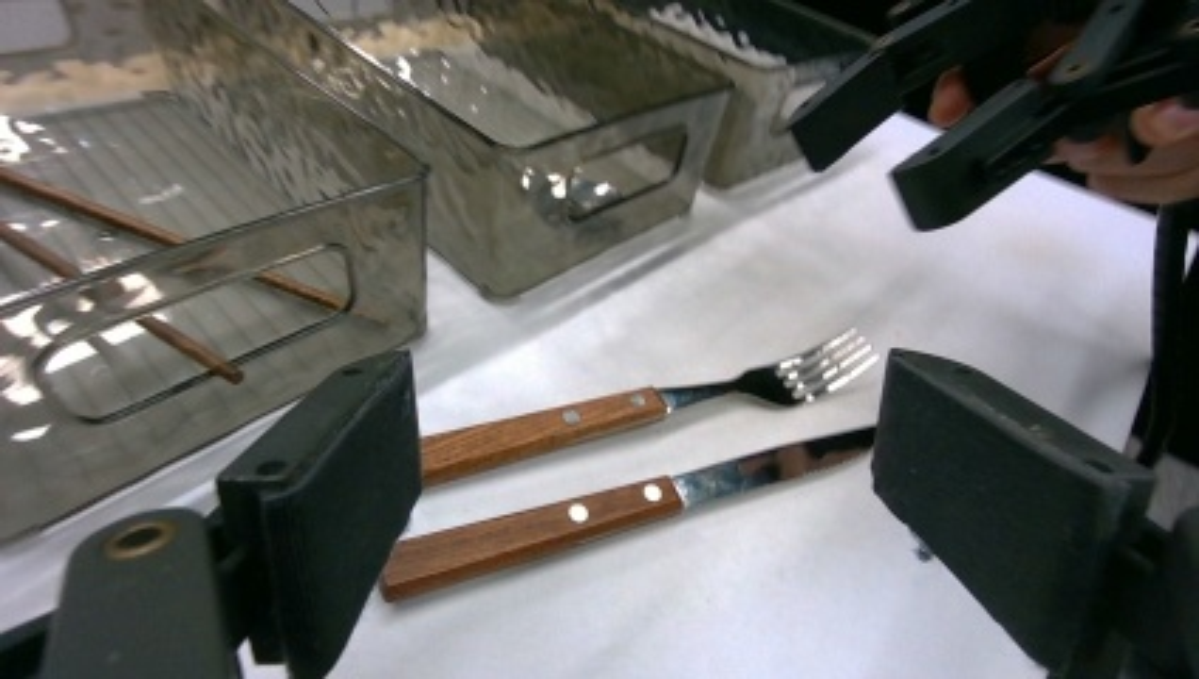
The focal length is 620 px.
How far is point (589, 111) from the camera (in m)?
0.396
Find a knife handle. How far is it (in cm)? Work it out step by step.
Position in the image: (465, 553)
Edge pixels: (523, 513), (534, 557)
Span in pixels = sqrt((534 - 523)^2 + (557 - 513)^2) = 45 px
Physical span: about 1.4 cm
Distance from the camera = focal length * physical span / span in pixels = 620 * 1.4 / 45 = 19.3 cm
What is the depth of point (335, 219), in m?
0.186
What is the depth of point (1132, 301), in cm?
37.7
